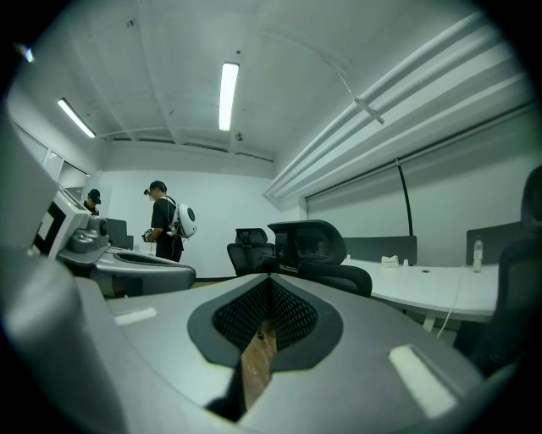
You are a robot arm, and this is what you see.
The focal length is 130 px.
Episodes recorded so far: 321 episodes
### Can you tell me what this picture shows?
A wide-angle view of a white-walled office with desks and black mesh chairs, two people in dark caps on the left, and grey equipment with a dark mesh-lined opening in the foreground.

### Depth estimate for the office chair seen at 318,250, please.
0.42 meters or so.

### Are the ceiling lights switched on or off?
Switched on

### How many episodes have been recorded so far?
321 episodes

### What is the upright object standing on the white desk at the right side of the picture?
It is a clear bottle.

